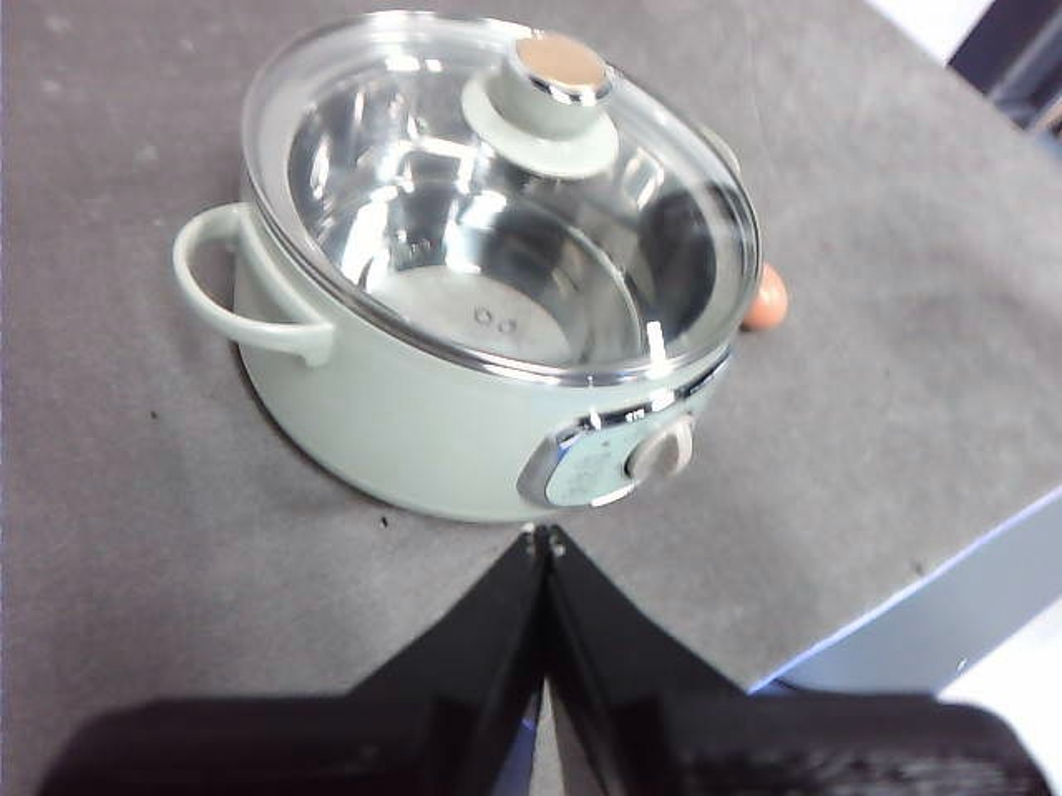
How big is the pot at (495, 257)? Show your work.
True span ≈ 21.5 cm
Opposite edges: (244, 156), (714, 384)
Span in pixels = √((714 − 244)² + (384 − 156)²) = 522 px
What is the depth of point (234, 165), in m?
0.484
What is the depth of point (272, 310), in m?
0.297
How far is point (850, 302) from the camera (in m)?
0.596
